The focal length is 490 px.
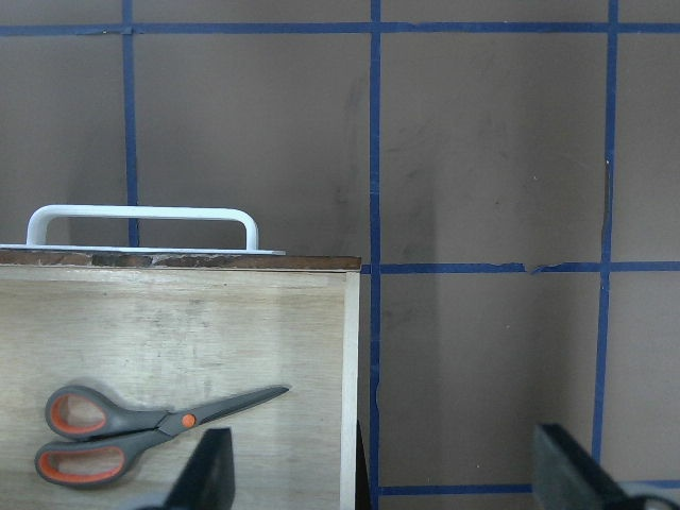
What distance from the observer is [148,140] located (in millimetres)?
492

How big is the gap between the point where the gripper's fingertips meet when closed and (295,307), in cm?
24.4

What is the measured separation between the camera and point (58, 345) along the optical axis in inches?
15.41

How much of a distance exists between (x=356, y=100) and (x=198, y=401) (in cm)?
31.7

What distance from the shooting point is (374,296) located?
20.05 inches

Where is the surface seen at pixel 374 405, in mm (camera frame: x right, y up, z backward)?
(30, -162, -519)

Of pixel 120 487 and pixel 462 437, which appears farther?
pixel 462 437

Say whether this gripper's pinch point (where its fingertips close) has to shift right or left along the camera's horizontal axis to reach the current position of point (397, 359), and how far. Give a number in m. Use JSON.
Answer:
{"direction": "right", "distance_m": 0.044}

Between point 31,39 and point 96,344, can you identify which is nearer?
point 96,344

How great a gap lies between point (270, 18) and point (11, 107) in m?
0.273

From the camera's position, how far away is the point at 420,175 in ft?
1.642

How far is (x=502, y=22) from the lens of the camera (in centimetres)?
48.9

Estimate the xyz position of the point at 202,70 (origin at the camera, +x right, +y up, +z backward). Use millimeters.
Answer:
(-143, 180, -487)

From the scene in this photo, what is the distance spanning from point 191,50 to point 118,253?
0.247 metres

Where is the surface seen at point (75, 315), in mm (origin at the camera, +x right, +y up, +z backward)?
(-216, -51, -393)

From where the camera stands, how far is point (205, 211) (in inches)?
14.13

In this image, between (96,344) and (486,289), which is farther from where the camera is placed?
(486,289)

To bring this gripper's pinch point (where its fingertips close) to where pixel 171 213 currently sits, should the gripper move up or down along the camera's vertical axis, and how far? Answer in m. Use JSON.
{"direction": "up", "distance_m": 0.088}

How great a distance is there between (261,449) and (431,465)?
0.220 metres

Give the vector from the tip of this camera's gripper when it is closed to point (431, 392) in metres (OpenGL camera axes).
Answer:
(0.080, -0.089, -0.360)

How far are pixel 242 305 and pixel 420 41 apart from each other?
0.312 metres

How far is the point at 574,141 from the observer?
50.1 cm

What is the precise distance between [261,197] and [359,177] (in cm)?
10.1

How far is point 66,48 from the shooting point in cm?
48.2

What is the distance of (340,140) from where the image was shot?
49.6 cm
